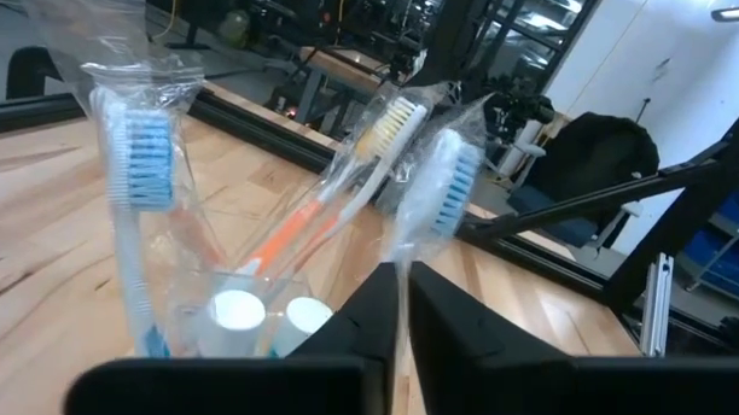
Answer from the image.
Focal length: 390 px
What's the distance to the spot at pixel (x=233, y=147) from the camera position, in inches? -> About 20.3 inches.
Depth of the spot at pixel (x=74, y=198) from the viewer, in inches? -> About 12.2 inches.
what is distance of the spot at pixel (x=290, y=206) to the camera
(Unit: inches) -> About 17.4 inches.
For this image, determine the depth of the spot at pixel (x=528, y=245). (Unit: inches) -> About 23.8 inches.
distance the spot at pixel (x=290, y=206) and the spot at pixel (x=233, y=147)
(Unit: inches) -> About 5.5 inches.
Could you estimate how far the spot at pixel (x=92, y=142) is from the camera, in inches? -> About 15.2 inches.
